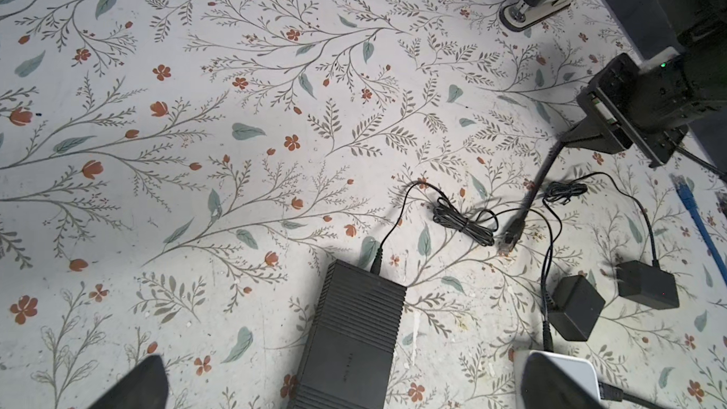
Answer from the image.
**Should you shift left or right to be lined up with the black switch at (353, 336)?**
Right

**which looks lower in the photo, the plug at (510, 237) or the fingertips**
The fingertips

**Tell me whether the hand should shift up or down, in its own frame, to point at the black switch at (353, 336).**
Down

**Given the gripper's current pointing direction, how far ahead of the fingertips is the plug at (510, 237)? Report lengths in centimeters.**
24.8 centimeters

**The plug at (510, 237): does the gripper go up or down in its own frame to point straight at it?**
Down

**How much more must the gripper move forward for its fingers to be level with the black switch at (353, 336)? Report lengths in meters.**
0.135 meters

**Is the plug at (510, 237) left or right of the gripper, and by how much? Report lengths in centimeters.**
18.1 centimeters to the right

